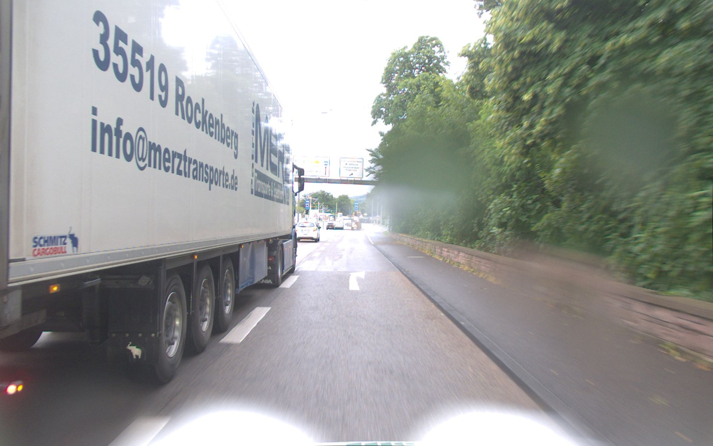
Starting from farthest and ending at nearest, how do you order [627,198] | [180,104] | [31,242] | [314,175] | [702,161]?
[314,175] > [627,198] > [702,161] > [180,104] > [31,242]

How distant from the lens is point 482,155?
60.9ft

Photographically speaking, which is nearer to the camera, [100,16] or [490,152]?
[100,16]

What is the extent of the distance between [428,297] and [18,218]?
9946mm

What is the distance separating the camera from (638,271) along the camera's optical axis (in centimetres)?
930

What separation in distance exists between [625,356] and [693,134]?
3.48 m

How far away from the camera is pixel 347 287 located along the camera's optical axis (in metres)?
13.9

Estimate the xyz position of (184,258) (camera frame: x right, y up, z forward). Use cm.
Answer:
(-166, -34, 560)

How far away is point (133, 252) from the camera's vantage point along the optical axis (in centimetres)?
431

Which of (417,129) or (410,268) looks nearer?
(410,268)

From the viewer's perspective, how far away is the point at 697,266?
7814mm

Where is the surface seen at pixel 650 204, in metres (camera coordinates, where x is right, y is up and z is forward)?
(3.84, 0.18, 7.98)

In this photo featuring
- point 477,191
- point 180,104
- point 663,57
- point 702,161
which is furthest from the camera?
point 477,191

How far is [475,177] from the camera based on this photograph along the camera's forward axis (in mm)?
20130

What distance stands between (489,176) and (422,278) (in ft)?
17.2

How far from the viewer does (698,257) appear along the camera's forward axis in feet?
25.5

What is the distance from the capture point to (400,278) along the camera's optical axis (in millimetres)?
15985

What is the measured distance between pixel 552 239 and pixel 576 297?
17.9ft

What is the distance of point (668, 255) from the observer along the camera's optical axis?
8547 mm

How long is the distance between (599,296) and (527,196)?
780cm

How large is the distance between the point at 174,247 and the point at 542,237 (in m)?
11.6

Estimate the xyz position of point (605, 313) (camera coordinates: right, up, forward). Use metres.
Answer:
(3.53, -1.30, 8.71)
